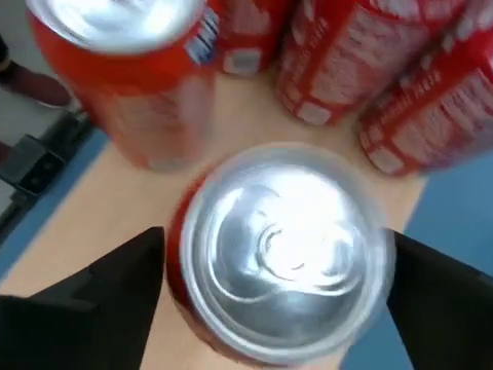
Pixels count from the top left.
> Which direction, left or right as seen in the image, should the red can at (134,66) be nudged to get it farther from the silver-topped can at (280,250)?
Left
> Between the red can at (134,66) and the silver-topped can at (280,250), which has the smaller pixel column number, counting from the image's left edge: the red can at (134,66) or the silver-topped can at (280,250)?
The red can
